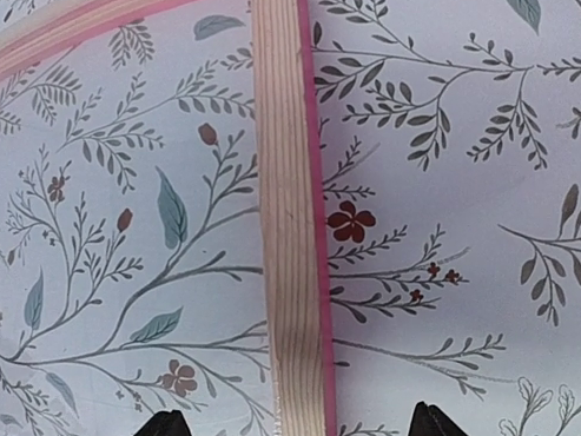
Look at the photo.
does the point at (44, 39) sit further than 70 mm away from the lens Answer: yes
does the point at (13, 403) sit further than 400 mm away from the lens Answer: no
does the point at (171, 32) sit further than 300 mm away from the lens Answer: no
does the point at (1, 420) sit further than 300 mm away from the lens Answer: no
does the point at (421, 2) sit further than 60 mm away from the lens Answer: yes
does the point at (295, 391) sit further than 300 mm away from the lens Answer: no
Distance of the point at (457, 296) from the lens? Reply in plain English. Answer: The camera is separated from the point at (457, 296) by 123 mm.
